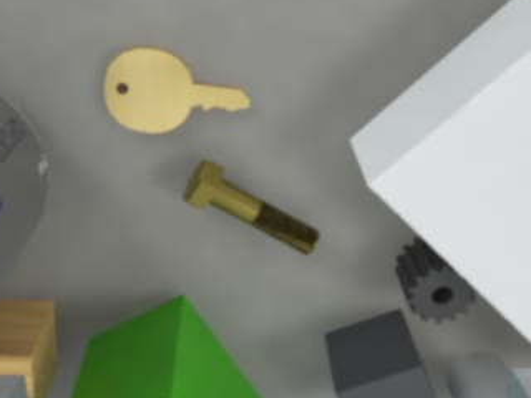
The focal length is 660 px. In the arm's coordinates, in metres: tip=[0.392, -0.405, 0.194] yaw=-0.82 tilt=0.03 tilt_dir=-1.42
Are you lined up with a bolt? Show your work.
Bolt: pixel (248, 208)
Where the gripper would land: (253, 154)
Offset right in the image ≈ -0.002 m
Offset up in the image ≈ -0.014 m
Image right, in the arm's axes = (cos(yaw), sin(yaw)) = (cos(-0.82), sin(-0.82)) = (0.682, -0.731)
Image up, in the arm's axes = (-sin(yaw), cos(yaw)) = (0.731, 0.682)
Move = offset right × image right + offset up × image up = -0.002 × (0.682, -0.731) + (-0.014) × (0.731, 0.682) = (-0.012, -0.008) m
Target = tip + move = (0.392, -0.405) + (-0.012, -0.008) = (0.380, -0.413) m
Distance to move = √((-0.012)² + (-0.008)²) = 0.014 m
Lined up (within 0.02 m)? 0.014 < 0.02, so yes
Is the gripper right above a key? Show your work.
Key: pixel (161, 90)
Where the gripper would land: (253, 154)
Offset right in the image ≈ -0.029 m
Offset up in the image ≈ 0.024 m
Image right, in the arm's axes = (cos(yaw), sin(yaw)) = (cos(-0.82), sin(-0.82)) = (0.682, -0.731)
Image up, in the arm's axes = (-sin(yaw), cos(yaw)) = (0.731, 0.682)
Move = offset right × image right + offset up × image up = -0.029 × (0.682, -0.731) + 0.024 × (0.731, 0.682) = (-0.002, 0.038) m
Target = tip + move = (0.392, -0.405) + (-0.002, 0.038) = (0.390, -0.367) m
Distance to move = √((-0.002)² + 0.038²) = 0.038 m
Lined up (within 0.02 m)? 0.038 ≥ 0.02, so no
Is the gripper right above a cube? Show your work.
Cube: pixel (382, 382)
Where the gripper would land: (253, 154)
Offset right in the image ≈ 0.042 m
Offset up in the image ≈ -0.074 m
Image right, in the arm's axes = (cos(yaw), sin(yaw)) = (cos(-0.82), sin(-0.82)) = (0.682, -0.731)
Image up, in the arm's axes = (-sin(yaw), cos(yaw)) = (0.731, 0.682)
Move = offset right × image right + offset up × image up = 0.042 × (0.682, -0.731) + (-0.074) × (0.731, 0.682) = (-0.025, -0.081) m
Target = tip + move = (0.392, -0.405) + (-0.025, -0.081) = (0.367, -0.486) m
Distance to move = √((-0.025)² + (-0.081)²) = 0.085 m
Lined up (within 0.02 m)? 0.085 ≥ 0.02, so no
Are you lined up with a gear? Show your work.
Gear: pixel (423, 281)
Where the gripper would land: (253, 154)
Offset right in the image ≈ 0.056 m
Offset up in the image ≈ -0.040 m
Image right, in the arm's axes = (cos(yaw), sin(yaw)) = (cos(-0.82), sin(-0.82)) = (0.682, -0.731)
Image up, in the arm's axes = (-sin(yaw), cos(yaw)) = (0.731, 0.682)
Move = offset right × image right + offset up × image up = 0.056 × (0.682, -0.731) + (-0.040) × (0.731, 0.682) = (0.009, -0.068) m
Target = tip + move = (0.392, -0.405) + (0.009, -0.068) = (0.401, -0.473) m
Distance to move = √(0.009² + (-0.068)²) = 0.069 m
Lined up (within 0.02 m)? 0.069 ≥ 0.02, so no
